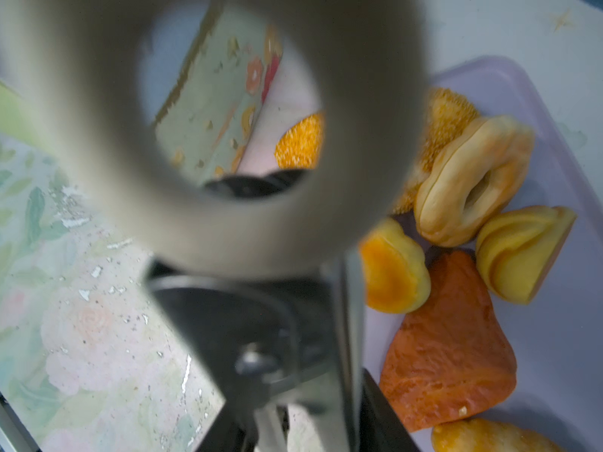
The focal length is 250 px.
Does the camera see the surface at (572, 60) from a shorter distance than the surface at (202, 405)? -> nope
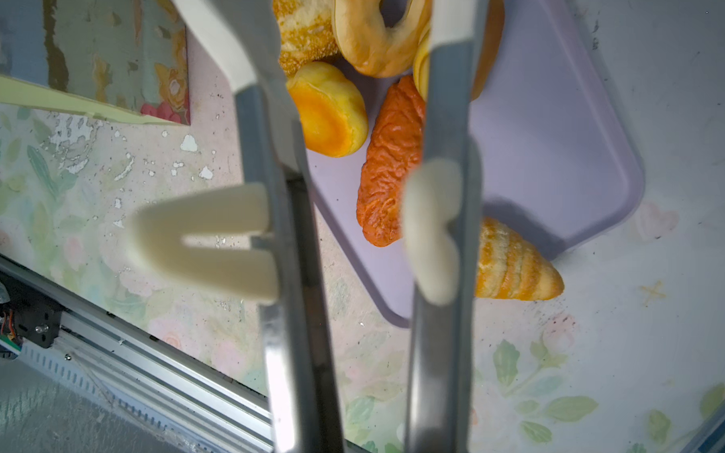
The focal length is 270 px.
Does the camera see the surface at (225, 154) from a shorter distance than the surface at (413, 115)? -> nope
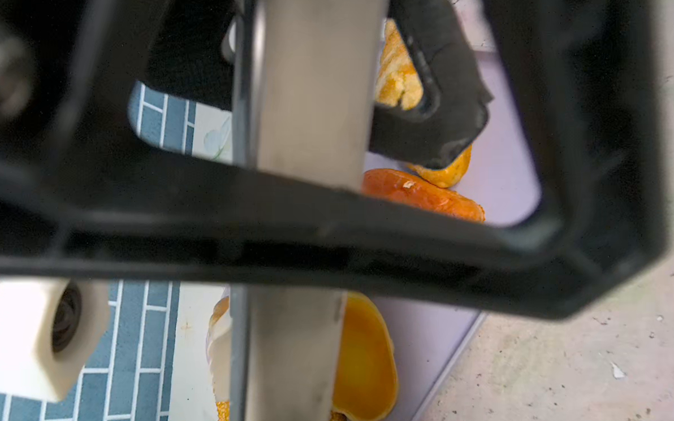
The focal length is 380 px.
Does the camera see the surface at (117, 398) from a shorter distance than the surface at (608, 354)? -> nope
